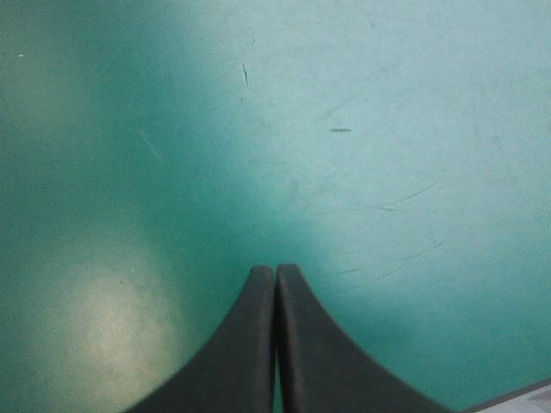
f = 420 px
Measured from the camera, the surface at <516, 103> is 18.9 cm away.
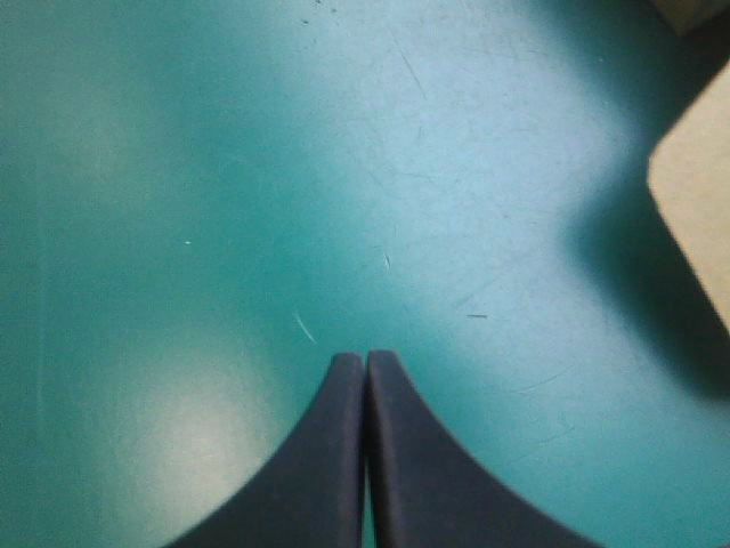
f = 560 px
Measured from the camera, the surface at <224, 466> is 27.7 cm away.
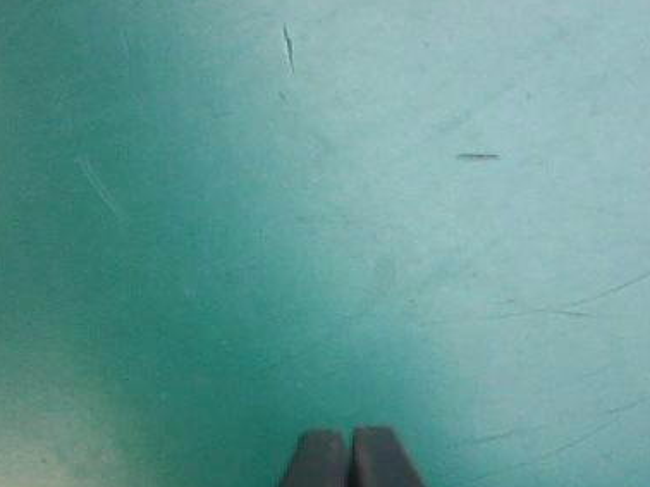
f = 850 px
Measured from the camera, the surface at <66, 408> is 18.8 cm away.
